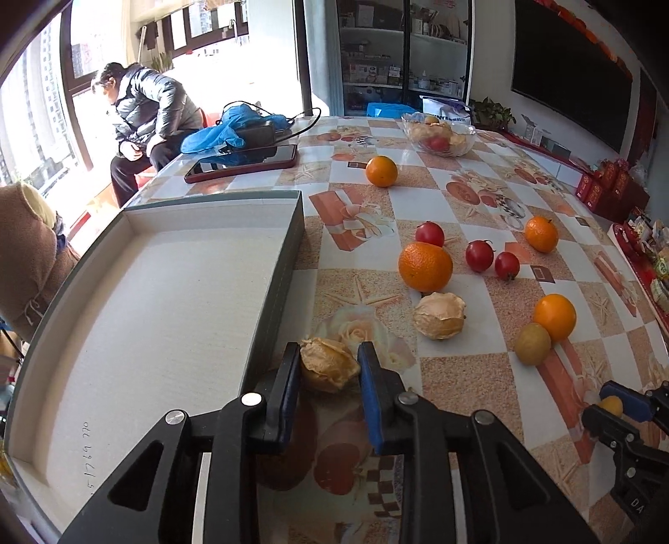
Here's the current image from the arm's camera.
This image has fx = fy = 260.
the person located at (x=142, y=121) / the yellow-brown fruit located at (x=532, y=343) distance: 60.1 inches
measured depth of the papery husked fruit located at (x=328, y=363): 4.2 inches
the yellow-brown fruit located at (x=532, y=343) camera depth: 4.4 inches
farther target (the blue bag located at (x=231, y=128), the shallow grey box located at (x=268, y=293)): The blue bag
